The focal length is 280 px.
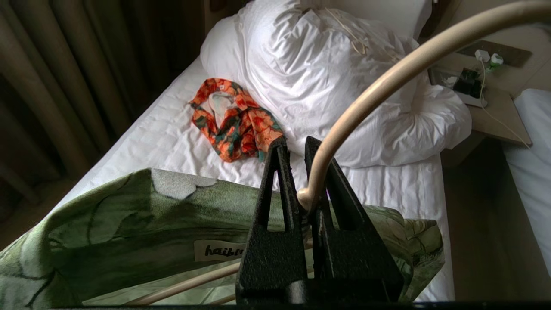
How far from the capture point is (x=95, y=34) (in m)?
1.449

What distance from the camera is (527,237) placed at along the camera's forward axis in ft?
4.211

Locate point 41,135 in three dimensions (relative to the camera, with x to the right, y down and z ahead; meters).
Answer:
(-1.265, -0.116, 1.482)

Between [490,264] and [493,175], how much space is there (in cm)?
53.4

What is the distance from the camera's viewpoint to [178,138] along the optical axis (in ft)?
3.362

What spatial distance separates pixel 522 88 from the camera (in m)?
1.620

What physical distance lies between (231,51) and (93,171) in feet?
2.206

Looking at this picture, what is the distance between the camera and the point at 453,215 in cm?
176.6

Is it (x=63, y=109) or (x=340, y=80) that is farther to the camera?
(x=63, y=109)

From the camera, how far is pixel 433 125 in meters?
1.037

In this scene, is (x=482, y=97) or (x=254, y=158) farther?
(x=482, y=97)

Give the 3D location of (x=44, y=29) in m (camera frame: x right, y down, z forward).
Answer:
(-1.045, -0.574, 1.238)

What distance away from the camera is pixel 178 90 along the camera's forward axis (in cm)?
120.8

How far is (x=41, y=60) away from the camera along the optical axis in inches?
49.67

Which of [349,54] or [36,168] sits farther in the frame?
[36,168]

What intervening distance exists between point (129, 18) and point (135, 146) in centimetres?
111.8

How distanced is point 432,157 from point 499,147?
0.928 m

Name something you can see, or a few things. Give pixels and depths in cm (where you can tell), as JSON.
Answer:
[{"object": "cream hanger", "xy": [387, 73]}, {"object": "bedside table", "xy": [490, 107], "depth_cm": 154.7}]
